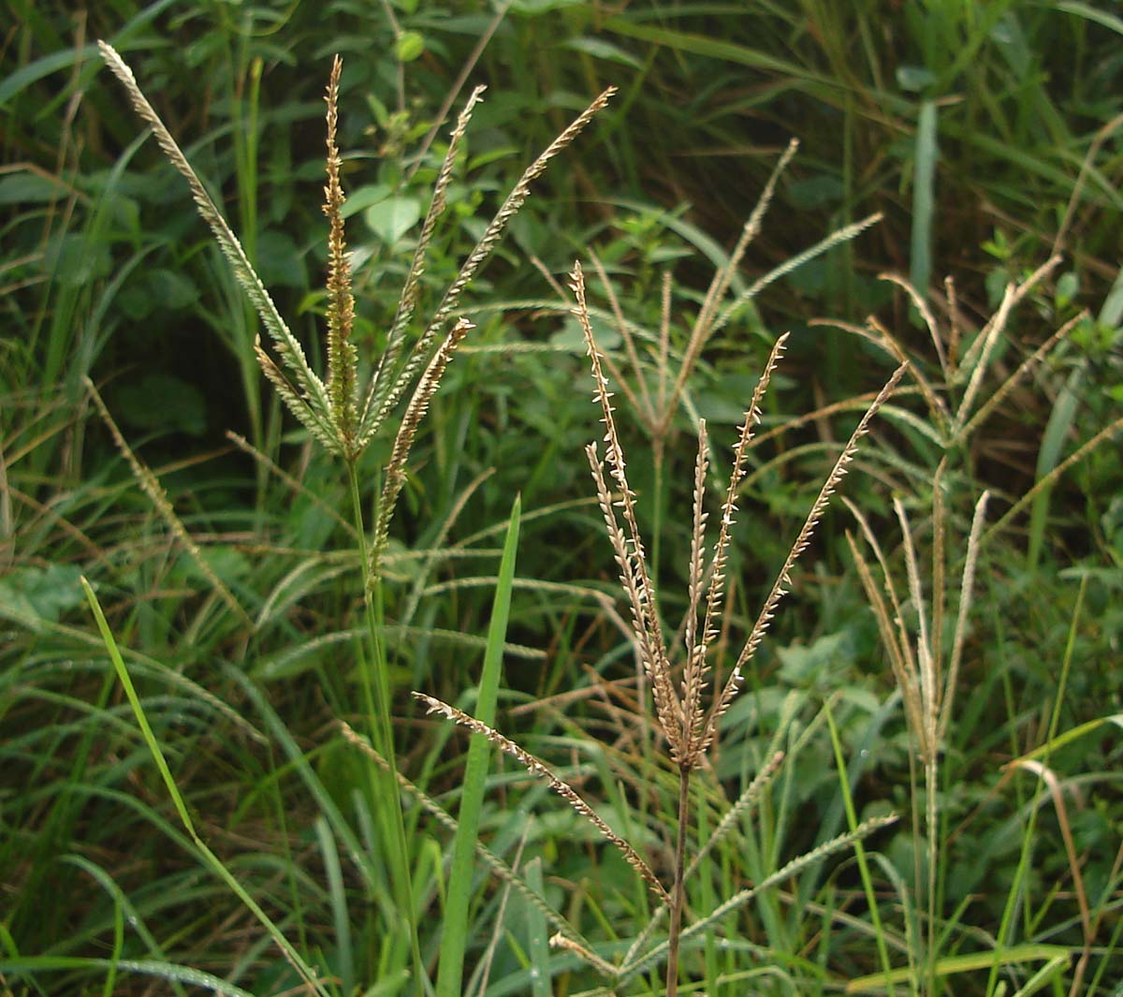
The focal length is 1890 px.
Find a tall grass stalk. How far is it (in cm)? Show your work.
Position in the image: (369, 405)
Endpoints: (335, 62), (422, 991)
Span in the image = sqrt((422 - 335)**2 + (991 - 62)**2) = 933 px
True span ~ 18.9 cm
Depth = focal length * true span / span in the image = 1890 * 18.9 / 933 = 38.3 cm
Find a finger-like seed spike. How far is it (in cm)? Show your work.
Position in the image: (634, 541)
Endpoints: (576, 265), (678, 756)
Span in the image = sqrt((678 - 576)**2 + (756 - 265)**2) = 501 px
True span ~ 10.0 cm
Depth = focal length * true span / span in the image = 1890 * 10.0 / 501 = 37.7 cm
